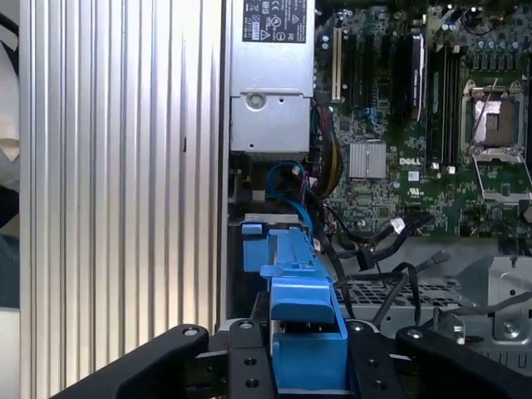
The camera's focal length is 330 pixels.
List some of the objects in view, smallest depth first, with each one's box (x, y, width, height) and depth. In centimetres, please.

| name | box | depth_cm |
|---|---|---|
| black cable | [372, 273, 36, 53] | 23.2 |
| black cable | [422, 291, 110, 37] | 29.3 |
| blue cable | [267, 161, 46, 78] | 31.8 |
| black cable | [334, 272, 72, 16] | 31.9 |
| black cable | [393, 262, 28, 64] | 34.6 |
| blue cable | [362, 107, 20, 24] | 38.9 |
| green motherboard | [328, 7, 204, 230] | 39.1 |
| black cable | [416, 250, 35, 24] | 39.8 |
| CPU socket | [461, 80, 71, 124] | 40.0 |
| black cable | [325, 205, 69, 39] | 40.2 |
| black cable | [337, 251, 20, 8] | 40.5 |

